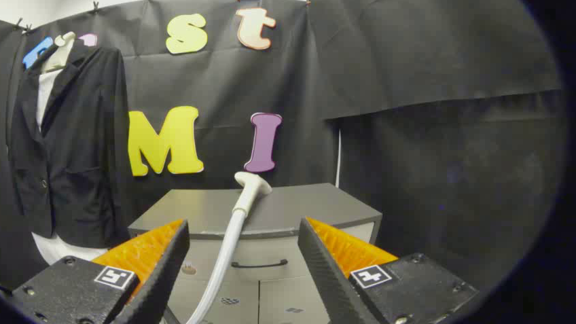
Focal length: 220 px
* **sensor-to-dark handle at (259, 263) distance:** 0.427 meters
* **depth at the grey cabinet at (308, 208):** 0.530 meters
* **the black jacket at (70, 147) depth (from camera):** 0.327 meters
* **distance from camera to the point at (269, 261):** 0.429 meters
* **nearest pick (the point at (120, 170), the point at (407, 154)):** the point at (120, 170)
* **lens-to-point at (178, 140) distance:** 0.802 meters
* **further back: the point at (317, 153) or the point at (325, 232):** the point at (317, 153)
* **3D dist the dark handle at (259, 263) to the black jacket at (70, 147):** 0.548 meters
